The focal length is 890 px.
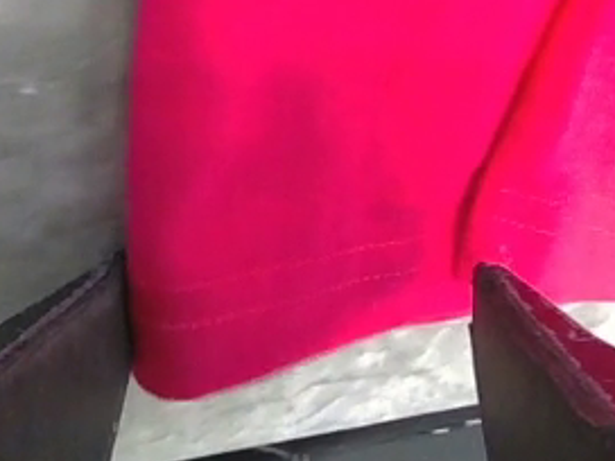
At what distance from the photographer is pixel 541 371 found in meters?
0.10

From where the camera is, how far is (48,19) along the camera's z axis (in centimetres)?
12.4

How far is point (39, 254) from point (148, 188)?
0.073 feet

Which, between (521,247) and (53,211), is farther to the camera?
(521,247)

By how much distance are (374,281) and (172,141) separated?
52 mm

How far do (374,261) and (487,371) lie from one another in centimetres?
3.7

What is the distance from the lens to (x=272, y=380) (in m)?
0.18

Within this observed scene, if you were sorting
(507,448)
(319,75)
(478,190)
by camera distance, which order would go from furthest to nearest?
(478,190) > (319,75) > (507,448)

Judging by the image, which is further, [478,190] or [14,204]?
[478,190]

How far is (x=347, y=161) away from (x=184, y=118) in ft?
0.10

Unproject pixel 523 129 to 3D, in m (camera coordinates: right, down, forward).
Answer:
(0.041, -0.019, 0.165)

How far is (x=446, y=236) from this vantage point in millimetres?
171

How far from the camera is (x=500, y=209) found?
0.560 feet

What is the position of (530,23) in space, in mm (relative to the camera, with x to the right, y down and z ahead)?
(40, -37, 155)

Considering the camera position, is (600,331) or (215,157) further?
(600,331)

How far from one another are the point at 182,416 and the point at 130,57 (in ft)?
0.25

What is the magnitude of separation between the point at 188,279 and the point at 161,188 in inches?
0.64

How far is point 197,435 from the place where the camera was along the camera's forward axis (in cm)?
18.3

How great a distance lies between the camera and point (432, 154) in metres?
0.16

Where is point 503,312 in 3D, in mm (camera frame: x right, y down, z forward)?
(27, 11, 121)

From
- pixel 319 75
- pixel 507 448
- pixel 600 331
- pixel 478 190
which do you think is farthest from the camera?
pixel 600 331

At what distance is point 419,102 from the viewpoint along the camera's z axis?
153mm

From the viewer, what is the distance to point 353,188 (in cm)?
15.3
